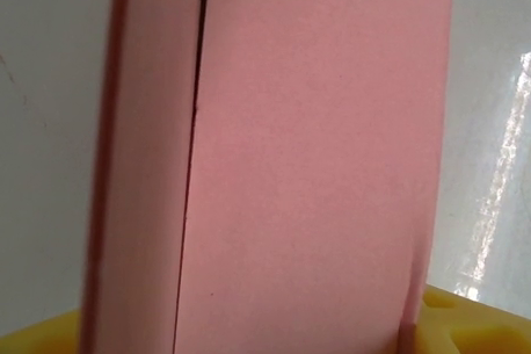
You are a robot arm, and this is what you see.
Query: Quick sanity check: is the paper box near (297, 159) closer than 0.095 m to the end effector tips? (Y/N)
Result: Y.
